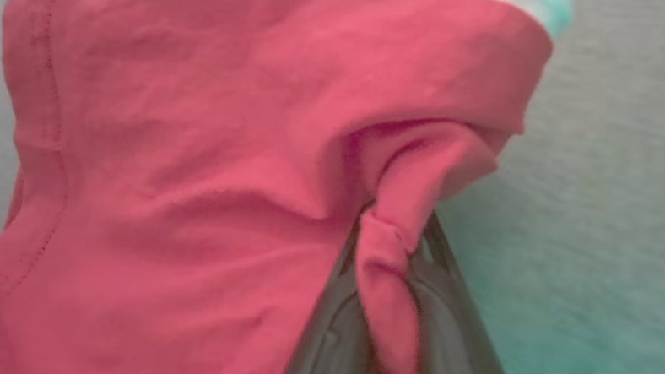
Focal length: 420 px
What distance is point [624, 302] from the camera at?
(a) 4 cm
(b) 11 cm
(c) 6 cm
(b)
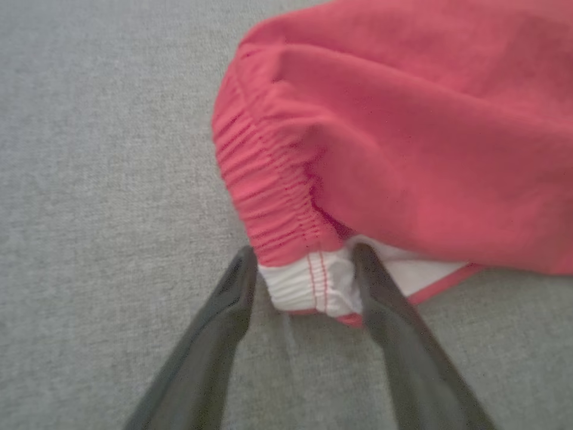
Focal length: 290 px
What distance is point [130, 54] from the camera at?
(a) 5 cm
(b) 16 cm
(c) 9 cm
(b)
